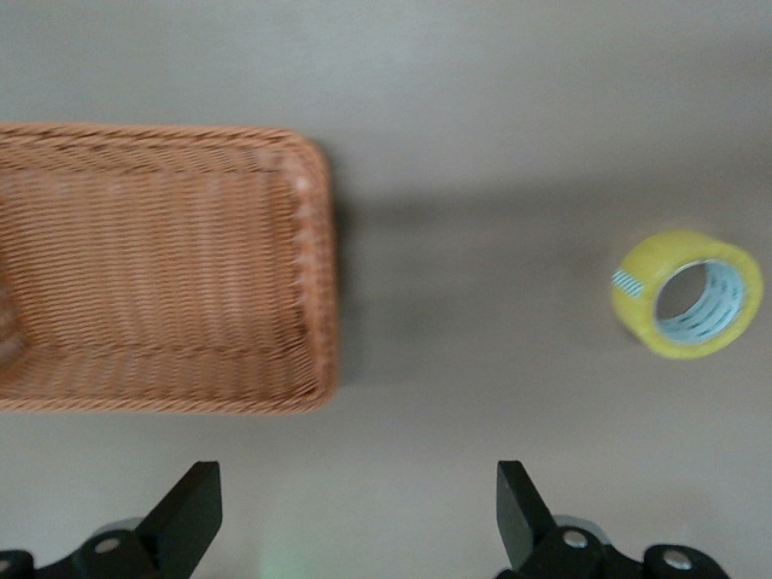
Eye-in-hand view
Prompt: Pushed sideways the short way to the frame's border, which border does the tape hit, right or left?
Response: right

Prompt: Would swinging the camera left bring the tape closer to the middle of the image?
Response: no

